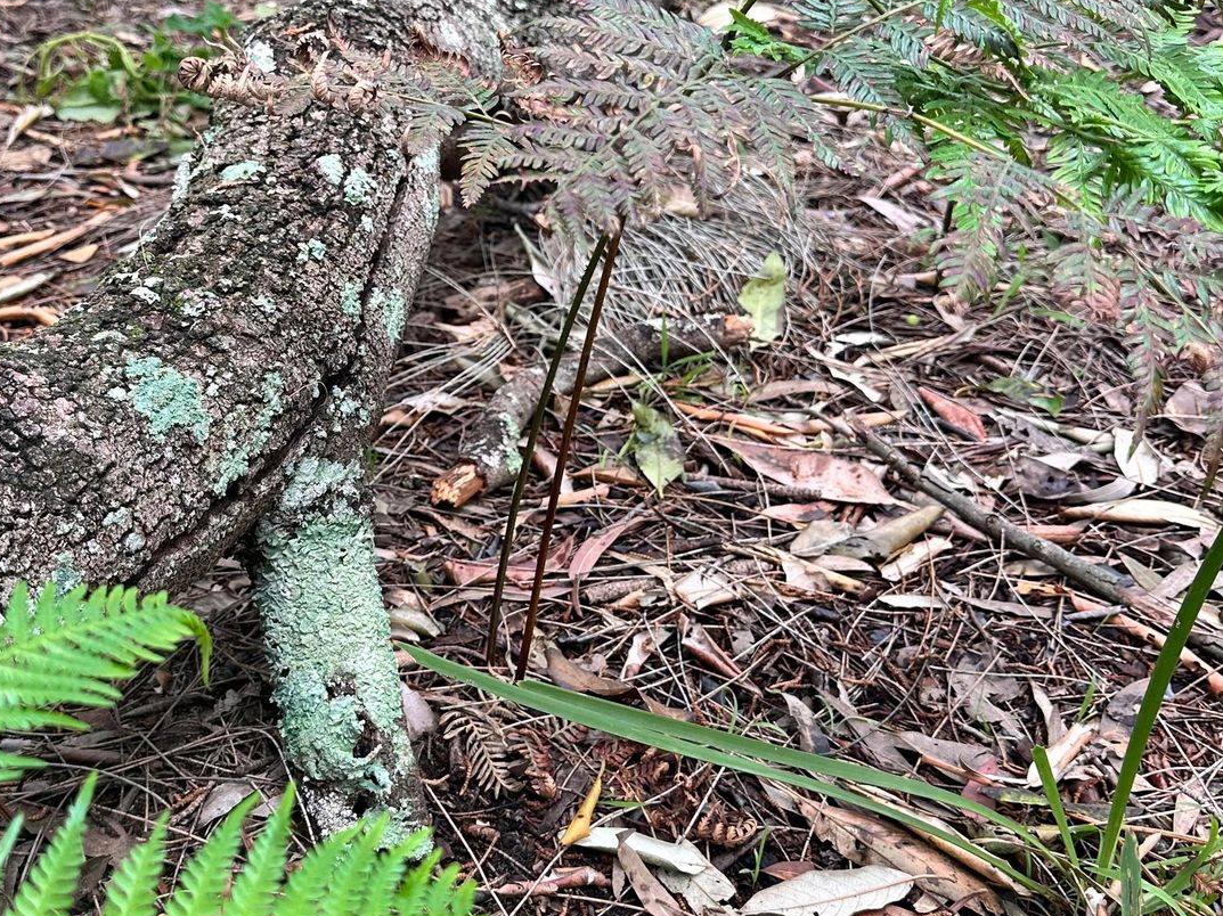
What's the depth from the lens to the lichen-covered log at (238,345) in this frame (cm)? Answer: approx. 122.0 cm
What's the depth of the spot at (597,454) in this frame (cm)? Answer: approx. 153.1 cm
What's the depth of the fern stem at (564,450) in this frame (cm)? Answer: approx. 109.9 cm
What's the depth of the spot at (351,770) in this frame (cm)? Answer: approx. 114.7 cm
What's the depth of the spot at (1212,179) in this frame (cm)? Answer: approx. 90.3 cm
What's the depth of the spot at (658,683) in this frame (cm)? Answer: approx. 129.5 cm
